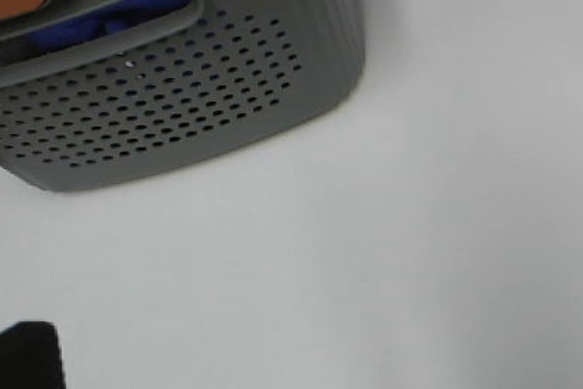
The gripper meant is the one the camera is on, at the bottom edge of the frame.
Input: Should the TCP slide left or right to align with the grey basket located at x=261, y=56?
Output: left
Input: Distance the end effector must still advance to draw even with the grey basket located at x=261, y=56? Measure in centimeters. Leave out the unit.
Output: 27.5
